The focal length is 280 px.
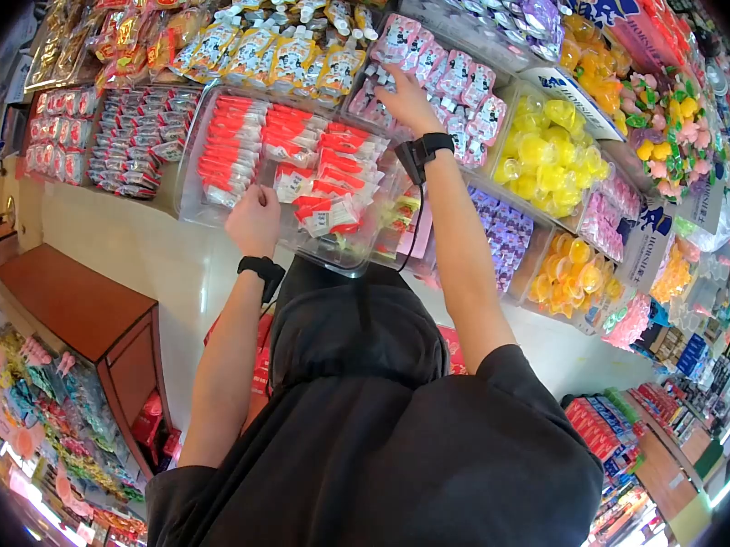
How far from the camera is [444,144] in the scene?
339mm

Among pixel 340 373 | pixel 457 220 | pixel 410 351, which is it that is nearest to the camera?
pixel 457 220

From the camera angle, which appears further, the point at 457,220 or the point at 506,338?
the point at 457,220

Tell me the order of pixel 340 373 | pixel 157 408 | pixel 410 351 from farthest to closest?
pixel 157 408
pixel 410 351
pixel 340 373

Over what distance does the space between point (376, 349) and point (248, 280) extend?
0.216 meters

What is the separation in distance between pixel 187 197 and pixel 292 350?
1.149 ft

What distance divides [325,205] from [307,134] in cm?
13.6

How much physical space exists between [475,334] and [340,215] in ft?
1.048

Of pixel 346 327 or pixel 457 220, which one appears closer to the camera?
pixel 457 220

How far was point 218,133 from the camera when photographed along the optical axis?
0.417 metres

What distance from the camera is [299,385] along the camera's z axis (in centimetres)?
36.4

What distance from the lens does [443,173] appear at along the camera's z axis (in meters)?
0.341

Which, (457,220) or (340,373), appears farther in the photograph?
(340,373)

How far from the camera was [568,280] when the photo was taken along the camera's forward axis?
1.996 feet

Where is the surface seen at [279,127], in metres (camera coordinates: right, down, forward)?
(-0.153, -0.257, 0.431)

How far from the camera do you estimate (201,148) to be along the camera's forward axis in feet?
1.382

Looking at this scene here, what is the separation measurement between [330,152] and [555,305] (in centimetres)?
72.4

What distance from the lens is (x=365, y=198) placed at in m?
0.504

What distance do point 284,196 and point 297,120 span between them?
0.512 ft

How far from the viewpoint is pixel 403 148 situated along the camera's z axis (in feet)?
1.283

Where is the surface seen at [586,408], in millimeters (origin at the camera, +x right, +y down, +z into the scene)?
(2268, 1407, 1941)

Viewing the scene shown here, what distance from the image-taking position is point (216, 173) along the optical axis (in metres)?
0.444

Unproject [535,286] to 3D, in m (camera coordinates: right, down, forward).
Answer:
(0.479, 0.040, 0.681)
